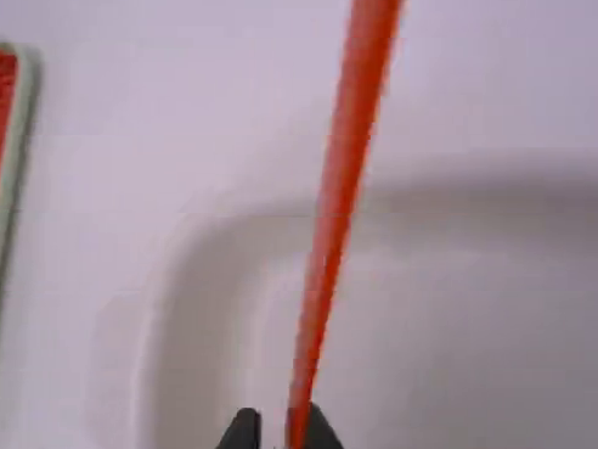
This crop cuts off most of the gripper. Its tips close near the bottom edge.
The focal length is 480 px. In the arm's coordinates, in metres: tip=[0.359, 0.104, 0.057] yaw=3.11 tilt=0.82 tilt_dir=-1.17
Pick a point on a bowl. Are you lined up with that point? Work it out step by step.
Bowl: pixel (190, 363)
Going straight down, the gripper lands at: (381, 412)
Offset right in the image ≈ -0.070 m
Offset up in the image ≈ 0.019 m
Image right, in the arm's axes = (cos(yaw), sin(yaw)) = (cos(3.11), sin(3.11)) = (-1.000, 0.032)
Image up, in the arm's axes = (-sin(yaw), cos(yaw)) = (-0.032, -1.000)
Move = offset right × image right + offset up × image up = -0.070 × (-1.000, 0.032) + 0.019 × (-0.032, -1.000) = (0.069, -0.021) m
Target = tip + move = (0.359, 0.104) + (0.069, -0.021) = (0.428, 0.083) m
Distance to move = √(0.069² + (-0.021)²) = 0.072 m
Lined up (within 0.02 m)? 0.072 ≥ 0.02, so no
